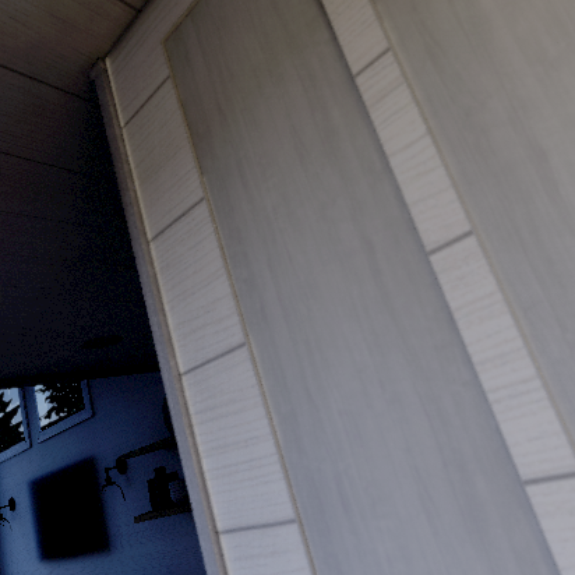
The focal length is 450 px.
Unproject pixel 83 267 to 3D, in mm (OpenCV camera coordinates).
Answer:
(-699, -66, 1547)

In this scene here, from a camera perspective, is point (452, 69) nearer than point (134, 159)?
Yes

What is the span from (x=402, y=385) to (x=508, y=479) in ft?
0.40

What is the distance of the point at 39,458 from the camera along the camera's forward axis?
472 cm

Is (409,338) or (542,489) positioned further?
(409,338)

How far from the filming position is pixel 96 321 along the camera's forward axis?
2.08 m

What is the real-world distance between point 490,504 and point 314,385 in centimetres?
21

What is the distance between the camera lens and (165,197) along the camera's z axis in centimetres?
70

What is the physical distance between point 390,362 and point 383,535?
0.59ft

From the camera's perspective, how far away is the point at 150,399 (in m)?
3.61

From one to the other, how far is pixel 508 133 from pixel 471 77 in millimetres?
70

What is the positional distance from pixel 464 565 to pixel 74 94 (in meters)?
0.98

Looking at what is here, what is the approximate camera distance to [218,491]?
1.96 ft

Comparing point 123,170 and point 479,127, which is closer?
point 479,127

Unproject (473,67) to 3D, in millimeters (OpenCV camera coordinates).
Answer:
(178, -208, 428)

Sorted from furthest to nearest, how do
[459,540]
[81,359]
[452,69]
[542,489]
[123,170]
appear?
1. [81,359]
2. [123,170]
3. [452,69]
4. [459,540]
5. [542,489]

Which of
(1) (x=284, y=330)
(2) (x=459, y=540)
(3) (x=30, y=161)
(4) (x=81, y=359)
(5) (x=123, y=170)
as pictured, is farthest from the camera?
(4) (x=81, y=359)

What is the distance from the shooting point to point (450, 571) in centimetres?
41

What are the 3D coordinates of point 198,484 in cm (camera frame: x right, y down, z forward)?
(-12, 27, 60)

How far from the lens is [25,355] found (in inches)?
87.7

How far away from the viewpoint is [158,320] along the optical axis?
0.68m

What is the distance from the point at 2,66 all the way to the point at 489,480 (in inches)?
37.4

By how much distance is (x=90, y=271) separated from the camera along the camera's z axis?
1.59 metres
